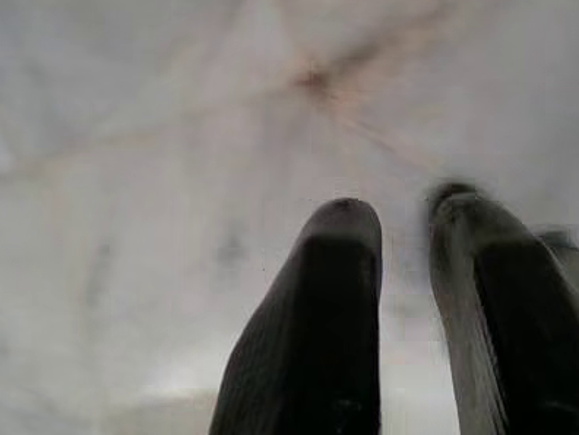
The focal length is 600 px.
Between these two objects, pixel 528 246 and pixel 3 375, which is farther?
pixel 3 375

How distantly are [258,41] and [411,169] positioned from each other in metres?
0.229

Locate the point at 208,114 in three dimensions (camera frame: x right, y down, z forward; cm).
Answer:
(-9.3, -11.9, 70.5)

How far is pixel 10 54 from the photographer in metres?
0.850

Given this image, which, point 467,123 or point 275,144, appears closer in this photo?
point 467,123

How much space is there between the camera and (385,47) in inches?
24.94

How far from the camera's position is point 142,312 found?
74.6 cm

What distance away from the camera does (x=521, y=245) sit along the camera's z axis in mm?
71

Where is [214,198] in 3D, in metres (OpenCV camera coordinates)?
(-0.085, -0.022, 0.704)

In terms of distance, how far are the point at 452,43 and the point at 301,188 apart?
0.753ft

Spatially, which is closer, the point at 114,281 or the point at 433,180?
the point at 433,180

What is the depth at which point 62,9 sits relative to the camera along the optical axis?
83.0 cm

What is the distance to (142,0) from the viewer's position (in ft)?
2.535

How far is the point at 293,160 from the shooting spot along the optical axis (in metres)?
0.673

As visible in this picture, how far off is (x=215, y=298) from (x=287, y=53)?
29.3cm

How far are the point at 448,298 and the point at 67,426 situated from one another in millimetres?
818

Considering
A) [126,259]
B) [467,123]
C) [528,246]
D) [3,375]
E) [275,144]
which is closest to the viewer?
[528,246]

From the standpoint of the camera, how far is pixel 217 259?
709mm

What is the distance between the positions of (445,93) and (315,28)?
16.3 centimetres

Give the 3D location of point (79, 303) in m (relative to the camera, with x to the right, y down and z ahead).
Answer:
(-0.256, 0.105, 0.778)

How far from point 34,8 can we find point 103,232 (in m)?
0.340

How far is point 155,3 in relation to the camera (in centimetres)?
76.0

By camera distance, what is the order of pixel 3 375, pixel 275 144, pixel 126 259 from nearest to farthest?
pixel 275 144 → pixel 126 259 → pixel 3 375
